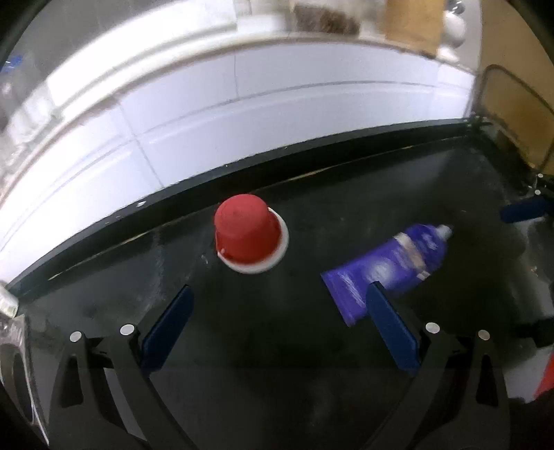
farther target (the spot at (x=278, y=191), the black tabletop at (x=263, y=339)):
spot at (x=278, y=191)
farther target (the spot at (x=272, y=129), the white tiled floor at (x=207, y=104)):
spot at (x=272, y=129)
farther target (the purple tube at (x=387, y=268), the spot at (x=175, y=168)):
spot at (x=175, y=168)
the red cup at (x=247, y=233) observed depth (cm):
18.0
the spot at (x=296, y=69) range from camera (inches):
6.9
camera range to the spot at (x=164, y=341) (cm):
7.4
